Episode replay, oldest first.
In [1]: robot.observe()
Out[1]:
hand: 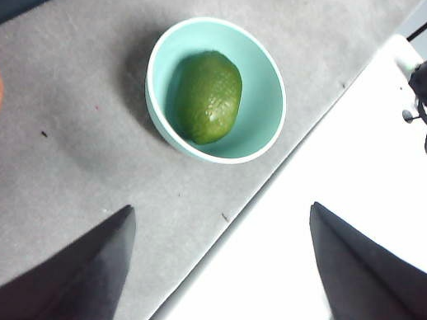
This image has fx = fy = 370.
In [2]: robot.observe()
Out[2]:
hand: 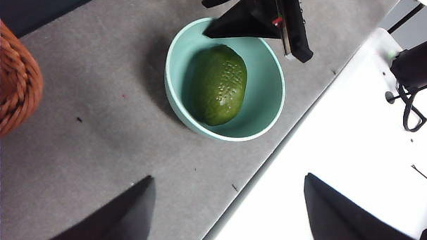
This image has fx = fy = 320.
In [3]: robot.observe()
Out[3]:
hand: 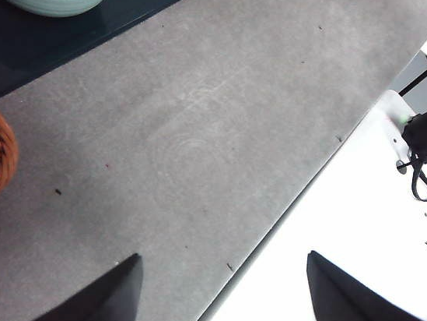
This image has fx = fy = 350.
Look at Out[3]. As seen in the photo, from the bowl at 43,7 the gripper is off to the right.
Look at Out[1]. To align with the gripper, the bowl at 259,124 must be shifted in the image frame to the left.
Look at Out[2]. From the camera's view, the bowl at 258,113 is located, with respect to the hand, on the right.
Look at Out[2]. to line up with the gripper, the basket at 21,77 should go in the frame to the right.
